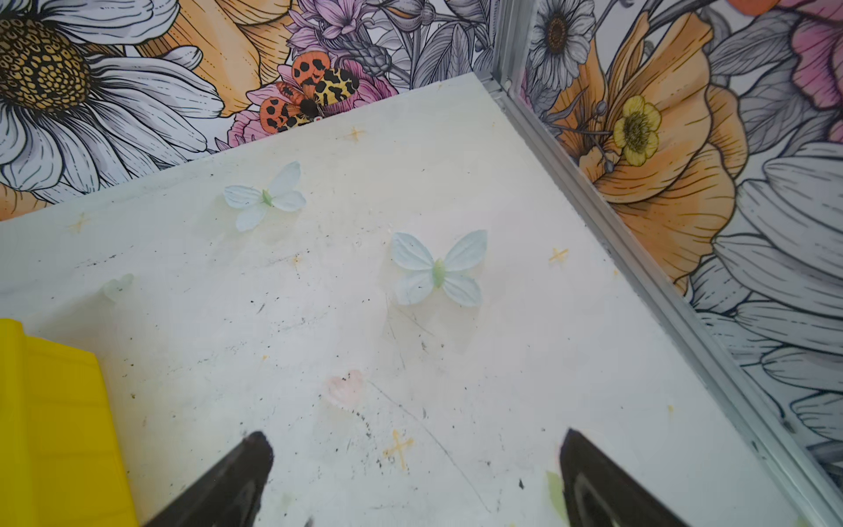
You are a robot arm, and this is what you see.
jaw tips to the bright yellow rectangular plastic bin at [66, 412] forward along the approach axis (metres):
0.092
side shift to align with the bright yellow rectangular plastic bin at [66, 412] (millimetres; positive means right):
-255
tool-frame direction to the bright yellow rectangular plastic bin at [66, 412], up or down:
down
